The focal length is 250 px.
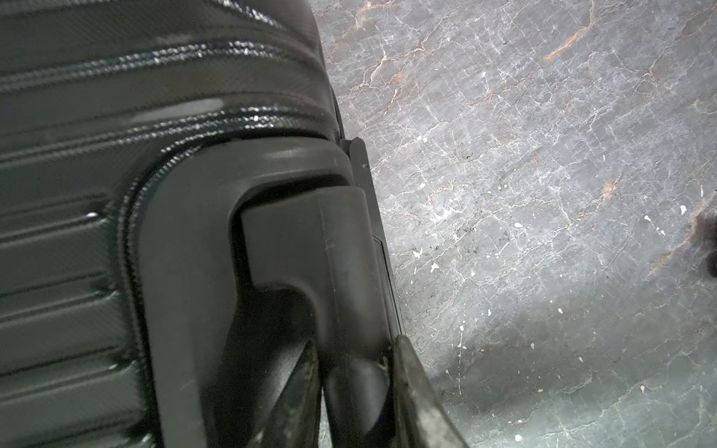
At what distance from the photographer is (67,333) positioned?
0.073 metres

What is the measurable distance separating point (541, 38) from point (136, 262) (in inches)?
17.03

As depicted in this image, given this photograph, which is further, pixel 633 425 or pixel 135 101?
pixel 633 425

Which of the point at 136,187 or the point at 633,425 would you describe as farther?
the point at 633,425

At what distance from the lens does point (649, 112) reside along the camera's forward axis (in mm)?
308

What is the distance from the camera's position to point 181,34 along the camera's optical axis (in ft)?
0.222

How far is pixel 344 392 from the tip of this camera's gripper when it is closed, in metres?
0.028

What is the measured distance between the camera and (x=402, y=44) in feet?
0.988

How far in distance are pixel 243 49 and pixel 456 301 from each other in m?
0.296

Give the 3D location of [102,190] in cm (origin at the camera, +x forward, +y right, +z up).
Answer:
(6.9, -7.0, 0.7)

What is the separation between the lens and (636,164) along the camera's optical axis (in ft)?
1.000

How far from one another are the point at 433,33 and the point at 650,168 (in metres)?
0.308

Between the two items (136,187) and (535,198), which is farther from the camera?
(535,198)

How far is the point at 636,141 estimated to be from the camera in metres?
0.306

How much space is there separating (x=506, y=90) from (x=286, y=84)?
0.320 meters

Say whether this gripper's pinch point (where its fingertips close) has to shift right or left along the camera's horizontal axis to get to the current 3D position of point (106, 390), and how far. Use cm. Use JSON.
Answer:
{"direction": "left", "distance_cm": 7.6}

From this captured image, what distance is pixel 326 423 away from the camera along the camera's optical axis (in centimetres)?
6.2

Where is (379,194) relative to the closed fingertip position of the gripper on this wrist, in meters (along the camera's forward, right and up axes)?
(0.197, 0.026, 0.075)

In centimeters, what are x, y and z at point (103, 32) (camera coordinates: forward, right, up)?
(6.4, -6.6, 4.5)

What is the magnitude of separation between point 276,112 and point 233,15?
2.7 centimetres

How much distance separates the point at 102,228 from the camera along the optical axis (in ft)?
0.231

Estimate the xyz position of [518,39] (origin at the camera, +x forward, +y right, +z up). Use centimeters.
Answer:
(30.7, 19.7, 20.4)

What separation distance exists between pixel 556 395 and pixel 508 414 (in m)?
0.060

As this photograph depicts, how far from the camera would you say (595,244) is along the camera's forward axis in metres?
0.299

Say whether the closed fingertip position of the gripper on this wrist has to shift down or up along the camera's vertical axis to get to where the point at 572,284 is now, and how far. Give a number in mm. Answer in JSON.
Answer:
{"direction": "down", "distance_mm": 24}
